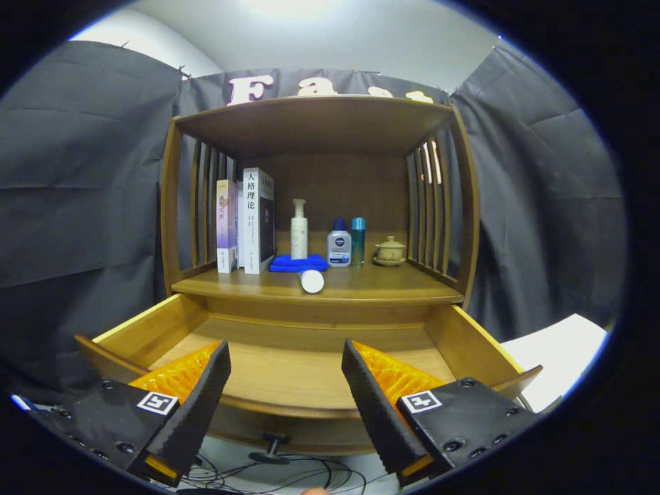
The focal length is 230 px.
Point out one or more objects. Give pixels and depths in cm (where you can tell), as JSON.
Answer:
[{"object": "countertop", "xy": [398, 283], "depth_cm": 44.7}, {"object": "brown wooden cabinet", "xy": [320, 123], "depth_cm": 44.7}, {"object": "dark grey cloth wall", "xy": [63, 202]}, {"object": "pulled-out drawer", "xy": [295, 365], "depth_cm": 32.3}]

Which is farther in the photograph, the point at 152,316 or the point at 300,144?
the point at 300,144

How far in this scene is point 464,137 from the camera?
31.8 cm

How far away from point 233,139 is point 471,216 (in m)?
0.563

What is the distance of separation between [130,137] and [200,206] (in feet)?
2.499

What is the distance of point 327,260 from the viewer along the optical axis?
24.06 inches

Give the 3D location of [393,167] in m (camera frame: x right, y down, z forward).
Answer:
(0.209, -0.287, 0.685)

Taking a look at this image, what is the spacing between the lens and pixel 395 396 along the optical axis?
0.083m

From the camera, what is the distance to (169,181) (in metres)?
0.346

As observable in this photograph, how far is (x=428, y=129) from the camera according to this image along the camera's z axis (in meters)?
0.444

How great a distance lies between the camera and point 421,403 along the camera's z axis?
6.6 cm

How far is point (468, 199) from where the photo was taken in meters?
0.338

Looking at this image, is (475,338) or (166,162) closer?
(475,338)

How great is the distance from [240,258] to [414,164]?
558 millimetres

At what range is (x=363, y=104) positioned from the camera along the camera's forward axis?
0.356m

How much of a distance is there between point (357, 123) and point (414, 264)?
17.18 inches

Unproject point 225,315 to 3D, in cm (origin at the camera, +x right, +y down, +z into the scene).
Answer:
(-23.3, 17.7, 46.9)

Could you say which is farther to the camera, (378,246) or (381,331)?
(378,246)
